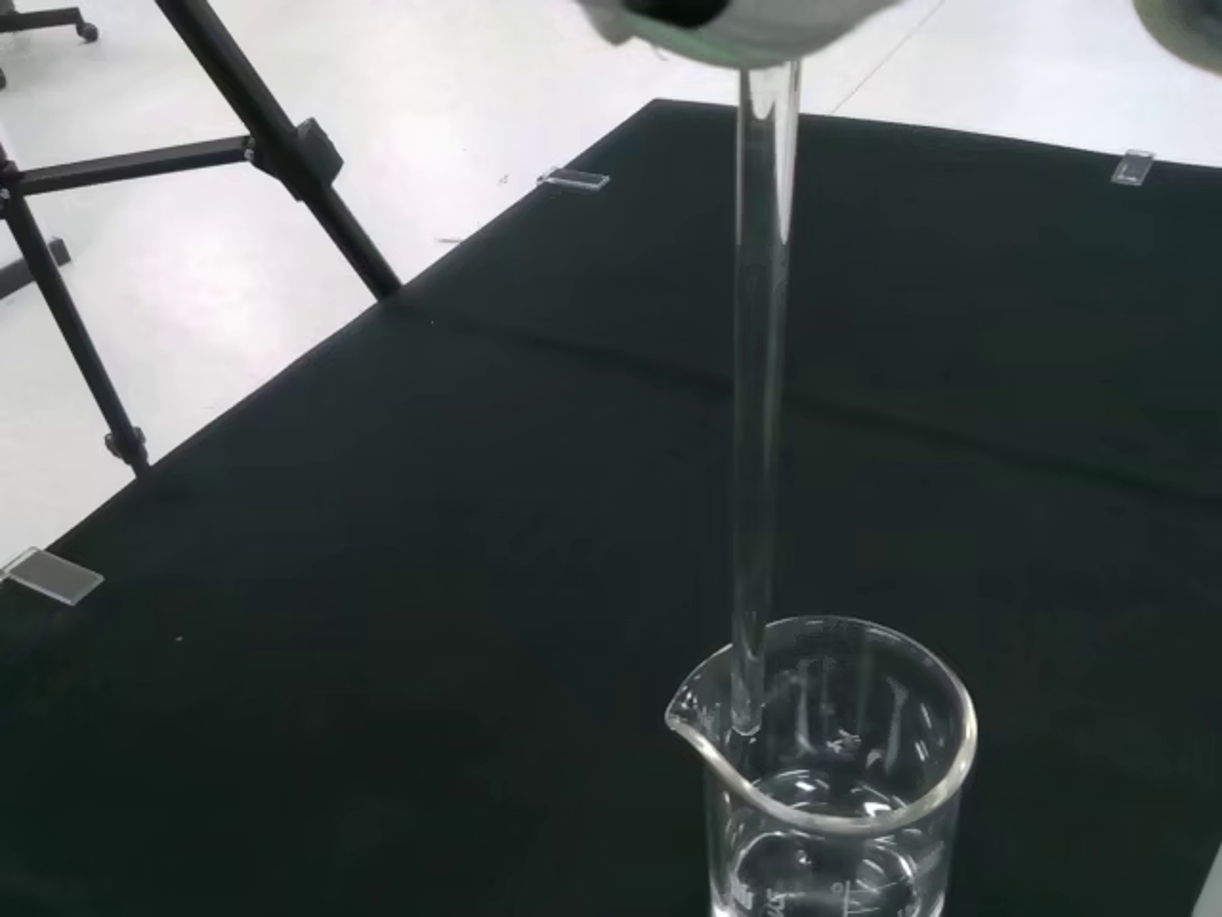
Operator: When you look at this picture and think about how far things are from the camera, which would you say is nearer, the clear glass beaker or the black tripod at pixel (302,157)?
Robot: the clear glass beaker
